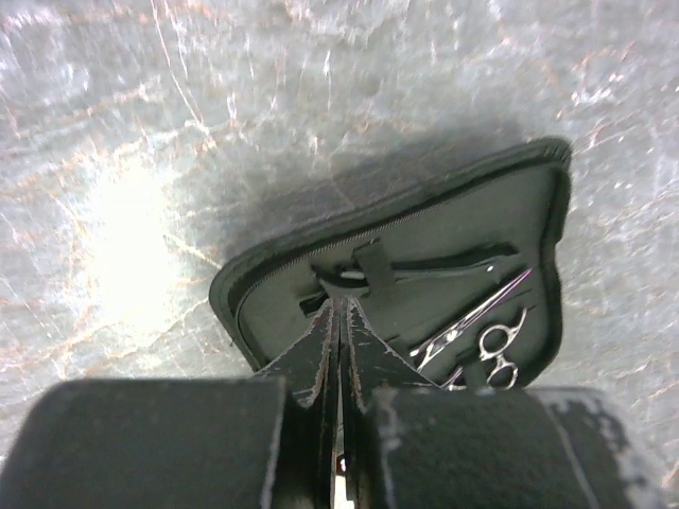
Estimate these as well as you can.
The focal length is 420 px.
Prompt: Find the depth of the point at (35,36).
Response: ~18.3cm.

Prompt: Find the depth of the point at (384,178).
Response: ~24.8cm.

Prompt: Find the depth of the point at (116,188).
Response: ~20.9cm.

